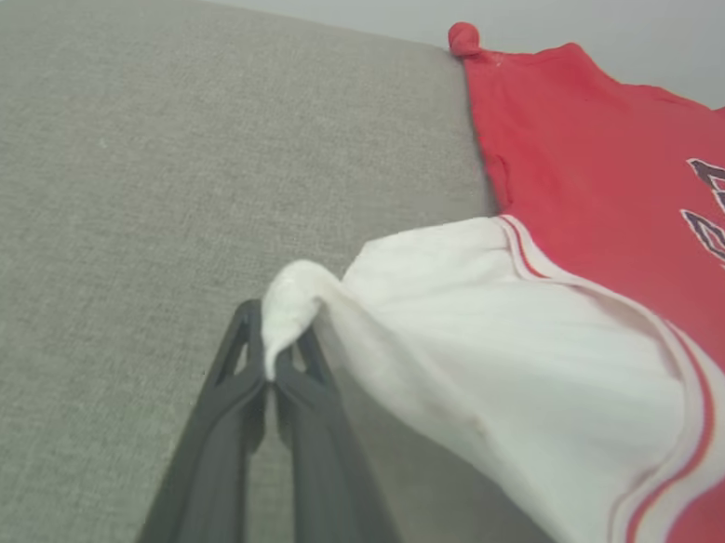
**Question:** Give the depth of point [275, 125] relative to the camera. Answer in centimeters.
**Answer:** 26.0 centimeters

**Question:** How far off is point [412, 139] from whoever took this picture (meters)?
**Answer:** 0.278 meters

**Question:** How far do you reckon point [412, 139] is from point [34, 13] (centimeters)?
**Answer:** 32.2 centimeters

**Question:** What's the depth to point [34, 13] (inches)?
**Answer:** 12.9 inches

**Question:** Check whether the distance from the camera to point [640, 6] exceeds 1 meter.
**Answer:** No

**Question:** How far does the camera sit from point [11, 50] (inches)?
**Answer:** 10.9 inches

